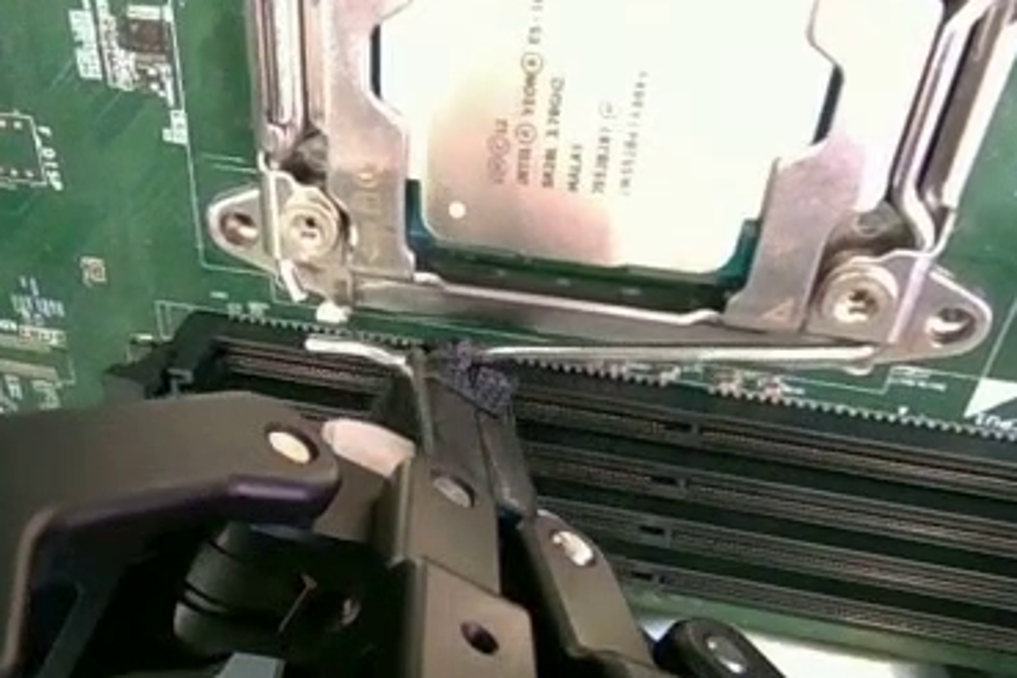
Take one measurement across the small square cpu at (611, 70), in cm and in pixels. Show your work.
Actual size ≈ 4.2 cm
Endpoints: (414, 55), (802, 85)
Size in pixels = sqrt((802 - 414)^2 + (85 - 55)^2) = 389 px
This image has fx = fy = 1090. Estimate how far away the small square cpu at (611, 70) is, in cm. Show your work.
Depth = focal length * actual size / size in pixels = 1090 * 4.2 / 389 = 11.8 cm
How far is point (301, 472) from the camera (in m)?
0.112
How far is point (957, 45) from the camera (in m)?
0.110
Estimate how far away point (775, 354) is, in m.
0.140
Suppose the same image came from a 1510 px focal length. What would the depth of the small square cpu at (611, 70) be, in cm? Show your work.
Depth = focal length * actual size / size in pixels = 1510 * 4.2 / 389 = 16.3 cm
